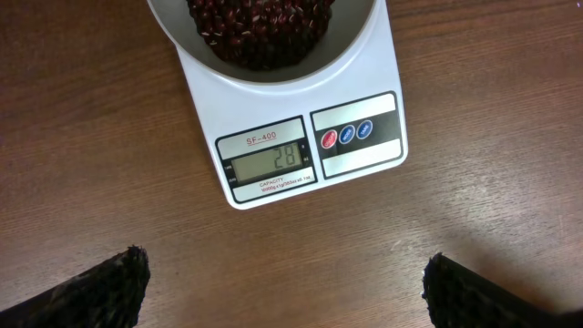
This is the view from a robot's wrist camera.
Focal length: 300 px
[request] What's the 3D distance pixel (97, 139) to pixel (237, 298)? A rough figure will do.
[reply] My estimate is 18 centimeters.
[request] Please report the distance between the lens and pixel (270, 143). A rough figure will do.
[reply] 22 centimeters.
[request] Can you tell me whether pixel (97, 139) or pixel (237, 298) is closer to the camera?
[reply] Pixel (97, 139), I think.
